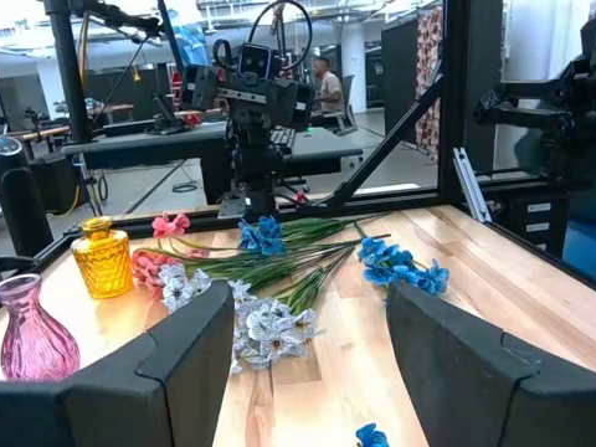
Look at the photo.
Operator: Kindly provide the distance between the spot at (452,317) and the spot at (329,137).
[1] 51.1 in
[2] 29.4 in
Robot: [1]
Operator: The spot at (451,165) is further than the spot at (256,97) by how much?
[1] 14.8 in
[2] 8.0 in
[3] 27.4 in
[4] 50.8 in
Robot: [2]
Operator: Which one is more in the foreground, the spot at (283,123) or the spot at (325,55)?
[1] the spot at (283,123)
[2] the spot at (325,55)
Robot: [1]
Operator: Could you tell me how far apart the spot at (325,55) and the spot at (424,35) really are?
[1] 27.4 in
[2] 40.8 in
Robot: [2]
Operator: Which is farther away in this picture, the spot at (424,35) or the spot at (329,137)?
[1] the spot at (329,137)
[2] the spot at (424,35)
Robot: [2]
